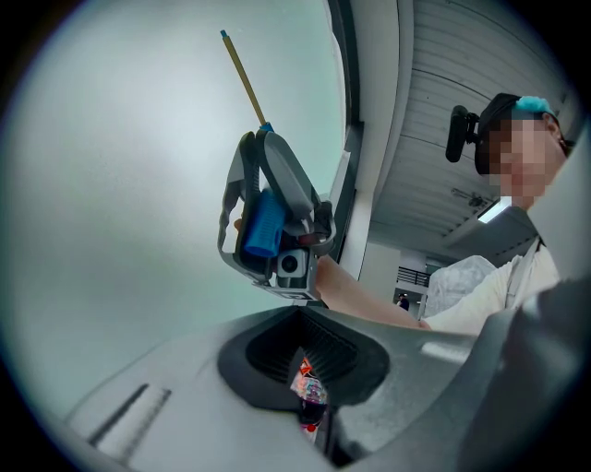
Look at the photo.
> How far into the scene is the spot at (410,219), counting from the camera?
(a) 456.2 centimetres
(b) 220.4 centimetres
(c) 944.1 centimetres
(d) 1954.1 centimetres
b
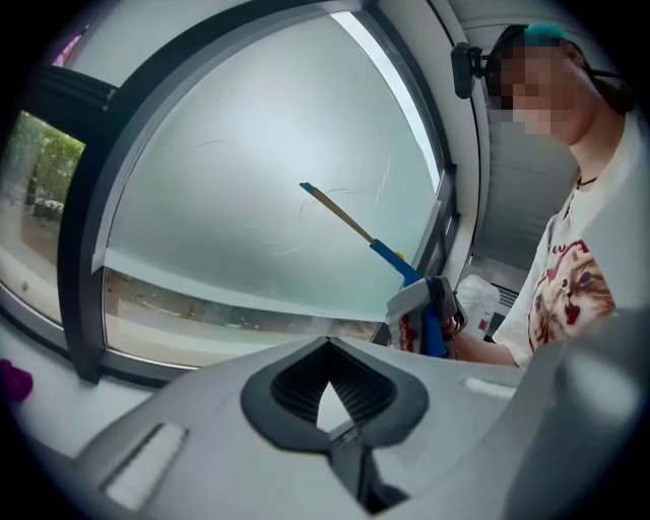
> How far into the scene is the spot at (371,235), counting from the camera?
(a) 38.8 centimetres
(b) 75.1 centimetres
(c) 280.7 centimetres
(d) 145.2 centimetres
b
